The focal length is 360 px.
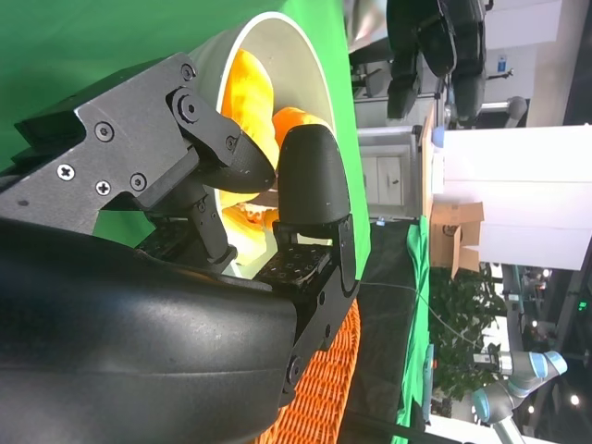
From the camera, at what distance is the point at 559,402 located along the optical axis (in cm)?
467.0

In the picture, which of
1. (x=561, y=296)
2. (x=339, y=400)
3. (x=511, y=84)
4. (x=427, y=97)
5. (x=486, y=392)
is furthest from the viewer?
(x=561, y=296)

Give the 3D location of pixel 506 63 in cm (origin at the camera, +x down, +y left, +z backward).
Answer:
(-178.5, -232.6, -402.1)

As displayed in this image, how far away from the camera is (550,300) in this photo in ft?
16.013

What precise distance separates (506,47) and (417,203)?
2.904 meters

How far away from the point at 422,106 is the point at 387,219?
42.59 inches

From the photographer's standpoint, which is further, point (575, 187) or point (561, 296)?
point (561, 296)

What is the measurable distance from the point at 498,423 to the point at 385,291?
802 millimetres

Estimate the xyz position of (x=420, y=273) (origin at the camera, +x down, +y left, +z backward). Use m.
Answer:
(0.181, -0.412, -1.238)

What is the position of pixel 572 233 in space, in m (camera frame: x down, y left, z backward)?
(0.088, -1.875, -2.455)

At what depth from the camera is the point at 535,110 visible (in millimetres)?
4213

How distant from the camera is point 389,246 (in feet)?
4.313

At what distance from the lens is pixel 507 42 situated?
3849 millimetres

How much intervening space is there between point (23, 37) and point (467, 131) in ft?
8.148

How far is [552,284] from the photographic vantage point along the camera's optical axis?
4.821 meters

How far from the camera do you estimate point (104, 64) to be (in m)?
0.220

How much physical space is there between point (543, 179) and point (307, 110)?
2.514 meters

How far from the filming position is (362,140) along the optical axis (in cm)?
221.7

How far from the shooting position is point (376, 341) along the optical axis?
40.66 inches

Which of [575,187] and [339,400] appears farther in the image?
[575,187]

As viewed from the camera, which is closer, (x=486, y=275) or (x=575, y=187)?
(x=575, y=187)

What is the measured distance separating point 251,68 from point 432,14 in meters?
0.213

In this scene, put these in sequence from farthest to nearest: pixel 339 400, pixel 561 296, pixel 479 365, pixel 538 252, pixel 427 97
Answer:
pixel 561 296 → pixel 538 252 → pixel 427 97 → pixel 479 365 → pixel 339 400
